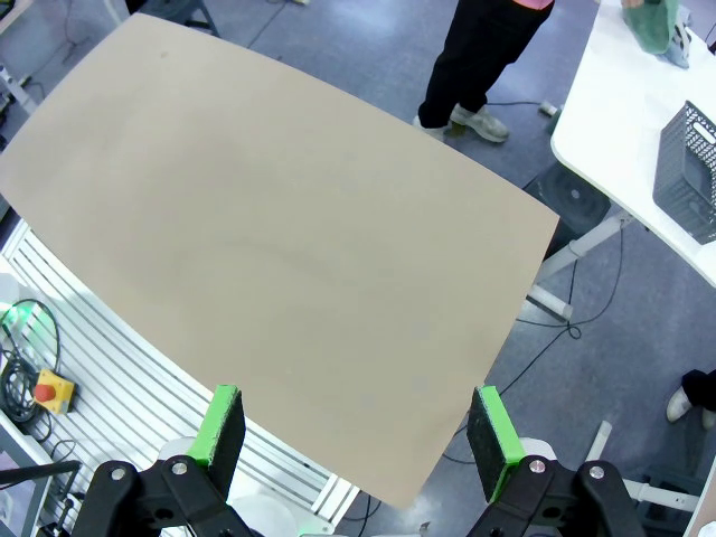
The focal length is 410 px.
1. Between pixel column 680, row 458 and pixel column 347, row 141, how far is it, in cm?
209.4 centimetres
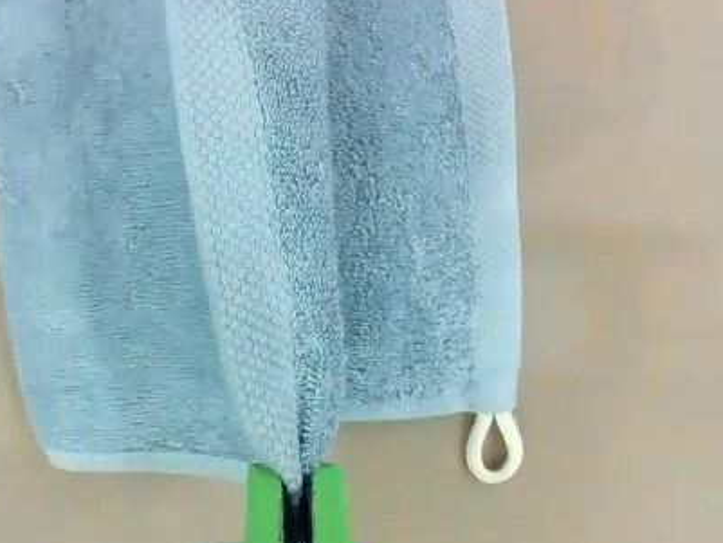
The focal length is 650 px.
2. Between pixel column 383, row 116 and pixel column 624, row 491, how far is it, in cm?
18.3 centimetres
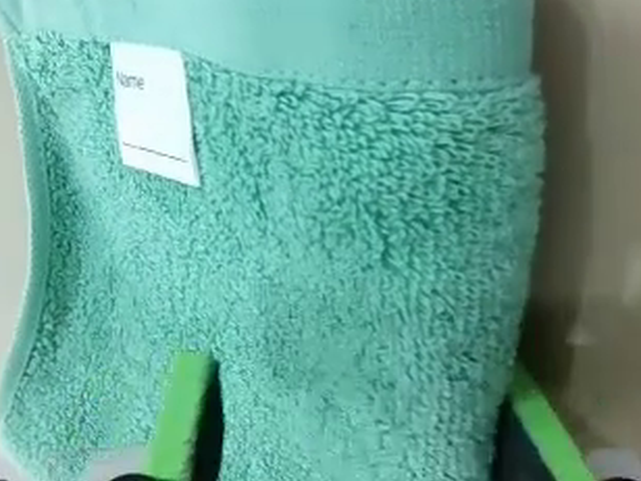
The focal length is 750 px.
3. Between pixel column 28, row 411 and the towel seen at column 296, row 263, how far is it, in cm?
12.2 centimetres
